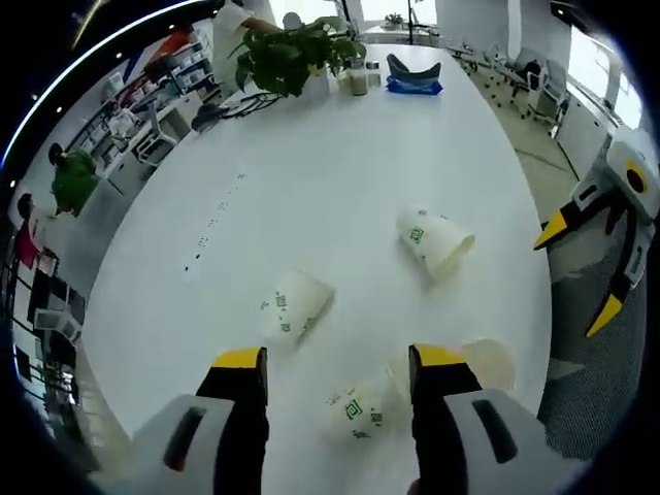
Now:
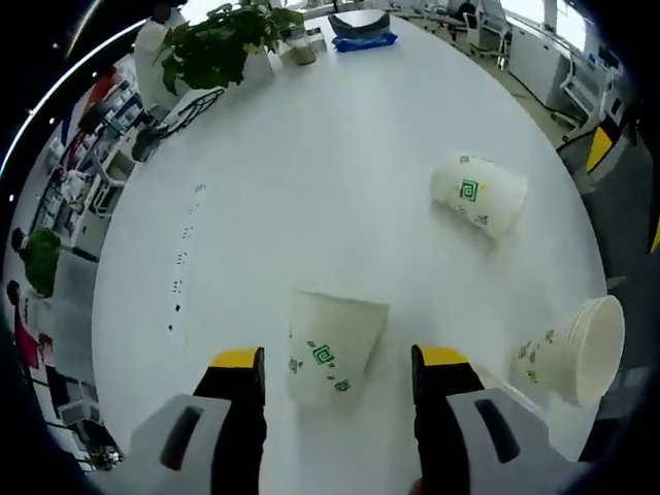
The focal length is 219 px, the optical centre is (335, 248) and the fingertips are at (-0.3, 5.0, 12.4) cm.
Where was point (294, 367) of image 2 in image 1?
[262, 306]
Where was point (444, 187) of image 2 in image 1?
[403, 228]
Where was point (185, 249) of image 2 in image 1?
[217, 217]
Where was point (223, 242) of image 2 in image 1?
[247, 222]
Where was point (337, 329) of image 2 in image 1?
[294, 289]
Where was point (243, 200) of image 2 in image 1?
[271, 197]
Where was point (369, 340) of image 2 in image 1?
[313, 305]
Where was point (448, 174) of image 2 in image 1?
[405, 220]
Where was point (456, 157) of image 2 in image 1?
[416, 209]
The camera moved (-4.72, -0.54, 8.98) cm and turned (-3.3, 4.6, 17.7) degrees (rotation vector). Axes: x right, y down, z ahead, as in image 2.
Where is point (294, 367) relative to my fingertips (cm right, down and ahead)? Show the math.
Match in image 1: (262, 306)
Lens distortion: too large to triangulate
Estimated depth ≈ 13.4 cm
Right of the camera ≈ -2.9 cm
Down from the camera ≈ 8.3 cm
From the fingertips = (right, down, depth) - fingertips = (-2.9, 8.3, 13.4) - (-0.3, 5.0, 12.4) = (-2.6, 3.3, 1.0) cm
Between the fingers? no
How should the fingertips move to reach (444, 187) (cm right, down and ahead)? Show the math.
Match in image 1: (403, 228)
Lens distortion: too large to triangulate
Estimated depth ≈ 17.1 cm
Right of the camera ≈ 9.6 cm
Down from the camera ≈ -5.4 cm
From the fingertips = (right, down, depth) - fingertips = (9.6, -5.4, 17.1) - (-0.3, 5.0, 12.4) = (9.9, -10.4, 4.7) cm
Between the fingers? no
